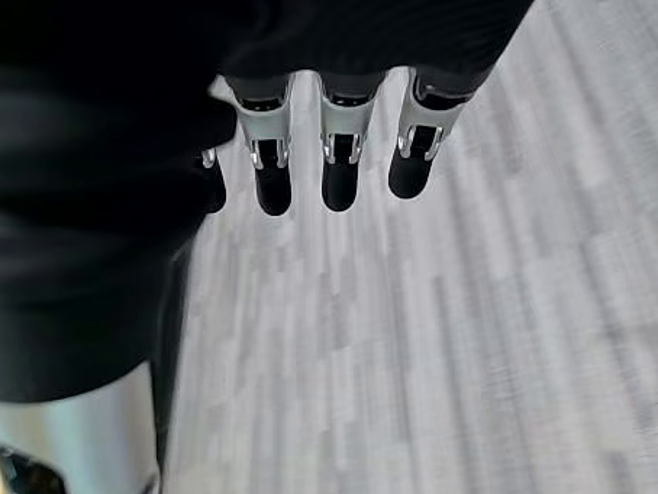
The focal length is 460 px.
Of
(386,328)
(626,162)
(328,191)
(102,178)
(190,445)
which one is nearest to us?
(102,178)

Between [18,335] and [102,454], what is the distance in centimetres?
2.7

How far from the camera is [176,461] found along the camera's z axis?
1236mm

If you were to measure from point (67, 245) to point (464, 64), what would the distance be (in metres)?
0.07

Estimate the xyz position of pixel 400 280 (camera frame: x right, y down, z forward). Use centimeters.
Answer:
(13.0, 6.1, 82.8)

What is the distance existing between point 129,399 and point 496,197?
71.7cm

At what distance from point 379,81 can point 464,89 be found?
29 mm

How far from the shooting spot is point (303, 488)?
2.760ft

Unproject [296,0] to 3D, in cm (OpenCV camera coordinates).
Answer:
(-0.5, -3.5, 6.7)

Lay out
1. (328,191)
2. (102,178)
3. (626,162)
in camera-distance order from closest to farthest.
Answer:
(102,178)
(328,191)
(626,162)

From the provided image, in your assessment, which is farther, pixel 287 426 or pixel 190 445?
pixel 190 445

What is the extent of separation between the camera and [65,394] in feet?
0.23

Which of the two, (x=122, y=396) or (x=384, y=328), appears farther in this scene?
(x=384, y=328)

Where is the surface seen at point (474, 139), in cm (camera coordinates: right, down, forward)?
(25.0, -18.3, 80.3)

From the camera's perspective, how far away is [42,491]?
0.07 meters

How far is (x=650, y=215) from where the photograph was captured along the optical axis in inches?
21.38

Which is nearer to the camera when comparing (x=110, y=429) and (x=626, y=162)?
(x=110, y=429)

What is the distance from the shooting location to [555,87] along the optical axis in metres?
0.71

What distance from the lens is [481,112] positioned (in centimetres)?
80.8

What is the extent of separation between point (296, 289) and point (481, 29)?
1006 millimetres

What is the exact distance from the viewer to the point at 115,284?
0.07 m

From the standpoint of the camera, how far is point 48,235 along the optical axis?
0.06m
